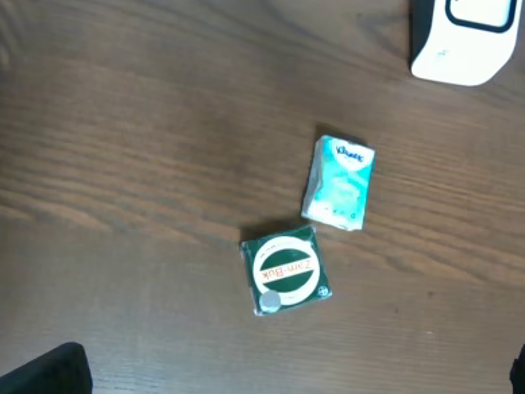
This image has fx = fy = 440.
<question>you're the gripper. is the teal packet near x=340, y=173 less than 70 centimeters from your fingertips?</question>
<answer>yep</answer>
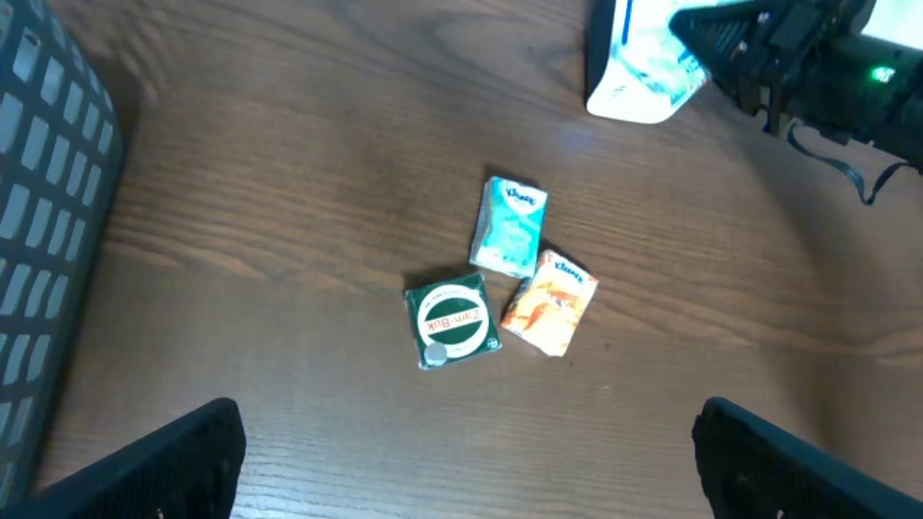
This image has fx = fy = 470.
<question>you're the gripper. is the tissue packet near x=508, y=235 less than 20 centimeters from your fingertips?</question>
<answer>nope</answer>
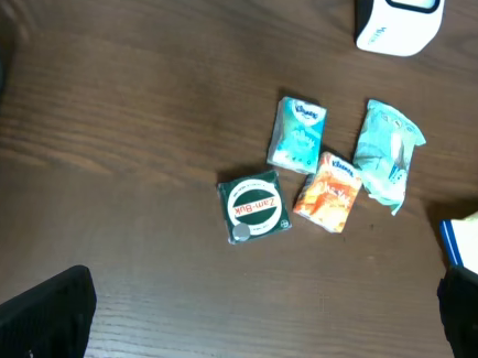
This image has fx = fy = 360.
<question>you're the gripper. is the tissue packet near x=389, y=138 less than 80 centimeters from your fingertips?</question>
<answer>yep</answer>
